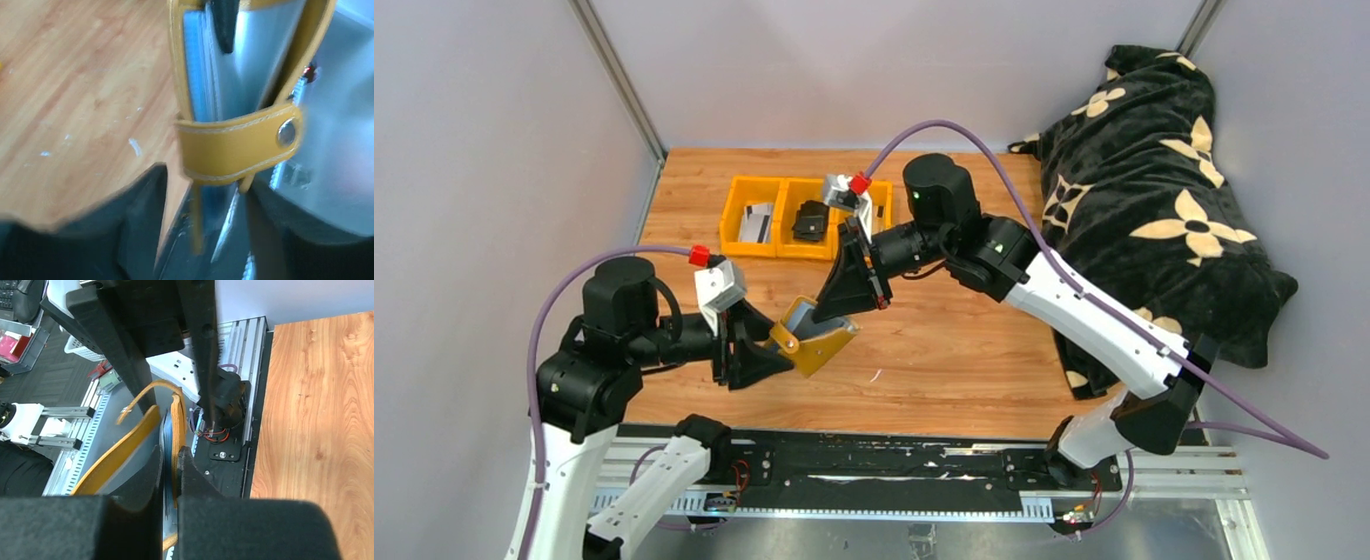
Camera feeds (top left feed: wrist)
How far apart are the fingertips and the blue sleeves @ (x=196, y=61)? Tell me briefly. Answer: The blue sleeves @ (x=196, y=61) is 6.7 cm away.
